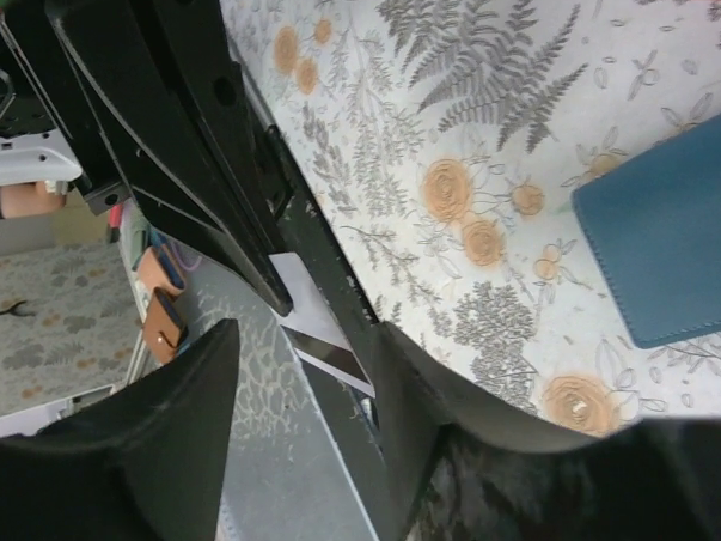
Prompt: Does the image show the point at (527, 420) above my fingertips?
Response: No

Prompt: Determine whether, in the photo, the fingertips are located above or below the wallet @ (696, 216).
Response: Below

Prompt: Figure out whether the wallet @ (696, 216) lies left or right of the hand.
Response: Right

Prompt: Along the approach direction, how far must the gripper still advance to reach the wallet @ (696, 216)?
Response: 6.2 cm

